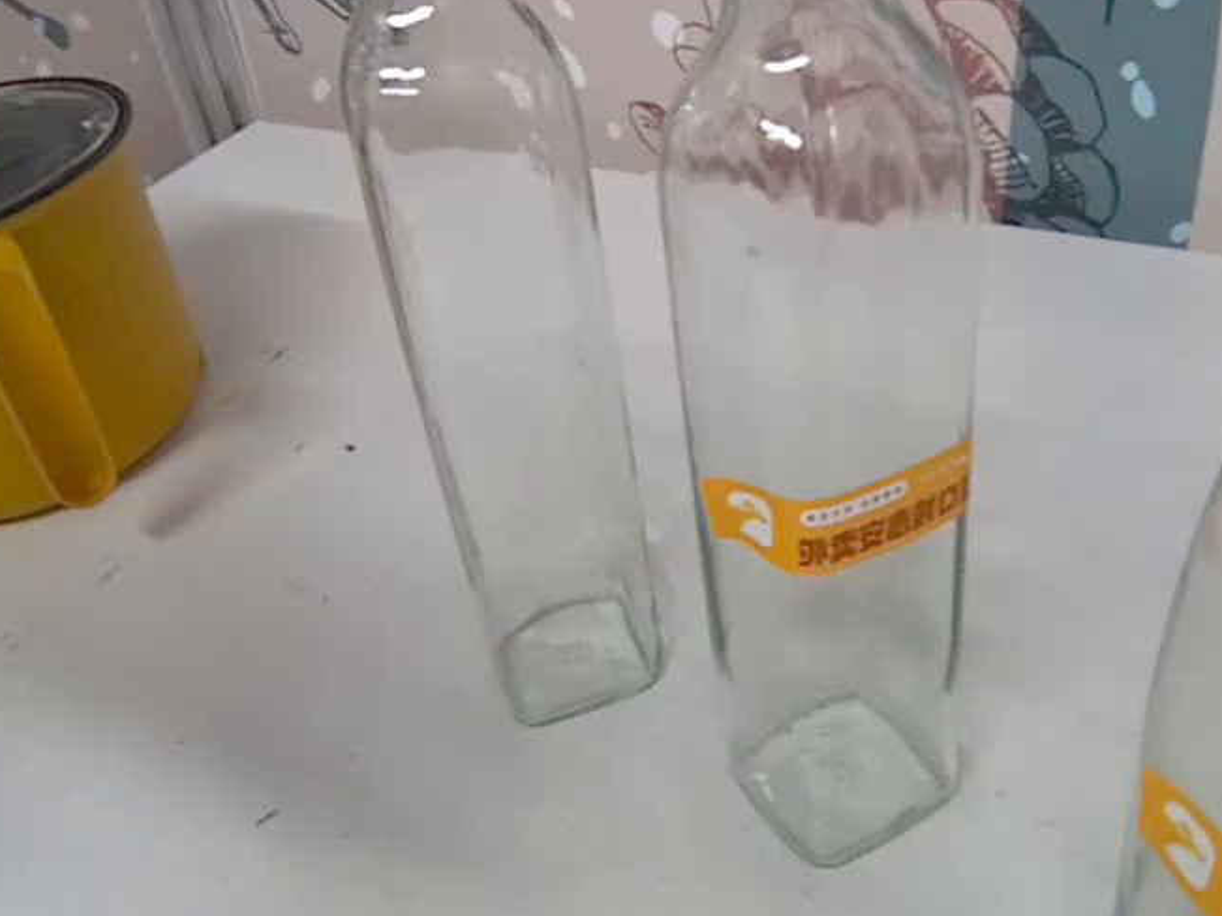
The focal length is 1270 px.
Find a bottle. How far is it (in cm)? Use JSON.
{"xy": [823, 156], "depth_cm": 23.6}
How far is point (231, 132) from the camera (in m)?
0.89
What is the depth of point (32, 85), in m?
0.57
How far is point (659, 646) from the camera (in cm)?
41.6
